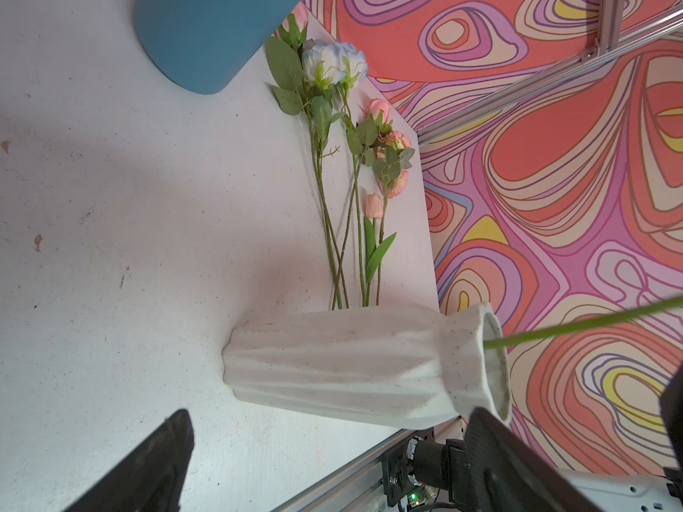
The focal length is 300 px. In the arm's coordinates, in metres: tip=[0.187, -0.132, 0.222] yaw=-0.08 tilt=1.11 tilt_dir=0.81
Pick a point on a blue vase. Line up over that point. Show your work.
Blue vase: pixel (200, 37)
Spot straight below the gripper: (107, 389)
Offset right in the picture ~ -0.001 m
Offset up in the picture ~ 0.274 m
Picture right, in the arm's axes = (cos(yaw), sin(yaw)) = (cos(-0.08), sin(-0.08)) = (0.997, -0.080)
Picture up, in the arm's axes = (-sin(yaw), cos(yaw)) = (0.080, 0.997)
Move = offset right * picture right + offset up * picture up = -0.001 * (0.997, -0.080) + 0.274 * (0.080, 0.997) = (0.021, 0.273) m
New position = tip + move = (0.187, -0.132) + (0.021, 0.273) = (0.208, 0.141) m
Length of the move = sqrt(0.021**2 + 0.273**2) = 0.274 m
Lined up to begin with (within 0.02 m)? 0.274 >= 0.02, so no
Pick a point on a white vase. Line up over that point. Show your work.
White vase: pixel (384, 365)
Spot straight below the gripper: (107, 389)
Offset right in the picture ~ 0.088 m
Offset up in the picture ~ 0.016 m
Picture right, in the arm's axes = (cos(yaw), sin(yaw)) = (cos(-0.08), sin(-0.08)) = (0.997, -0.080)
Picture up, in the arm's axes = (-sin(yaw), cos(yaw)) = (0.080, 0.997)
Move = offset right * picture right + offset up * picture up = 0.088 * (0.997, -0.080) + 0.016 * (0.080, 0.997) = (0.089, 0.009) m
New position = tip + move = (0.187, -0.132) + (0.089, 0.009) = (0.276, -0.123) m
Length of the move = sqrt(0.089**2 + 0.009**2) = 0.089 m
Lined up to begin with (within 0.02 m)? 0.089 >= 0.02, so no
